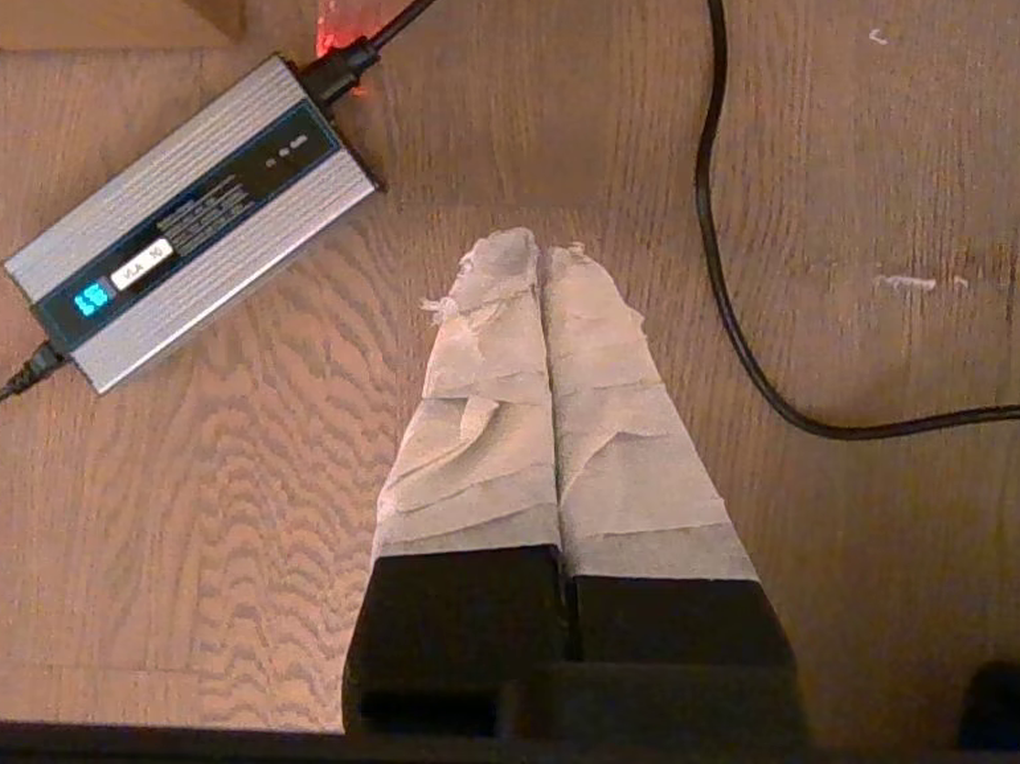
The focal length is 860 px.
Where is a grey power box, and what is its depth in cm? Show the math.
Location: (249, 180)
Edge pixels: (49, 337), (328, 121)
Apparent span = sqrt((328 - 49)**2 + (337 - 121)**2) = 353 px
Real span ~ 21.2 cm
Distance from the camera = focal length * real span / apparent span = 860 * 21.2 / 353 = 51.6 cm
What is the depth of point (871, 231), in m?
0.548
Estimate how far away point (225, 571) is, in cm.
57.9
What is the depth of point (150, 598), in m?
0.581
